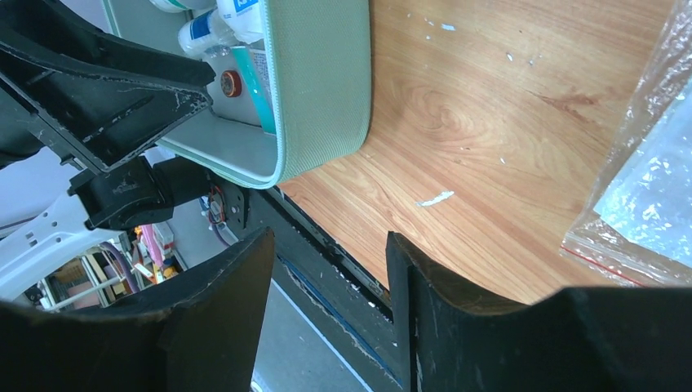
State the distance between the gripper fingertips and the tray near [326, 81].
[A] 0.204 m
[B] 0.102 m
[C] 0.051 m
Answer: B
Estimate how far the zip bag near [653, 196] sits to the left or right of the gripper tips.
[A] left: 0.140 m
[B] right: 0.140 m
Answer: B
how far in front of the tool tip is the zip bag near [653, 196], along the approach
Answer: 0.013 m
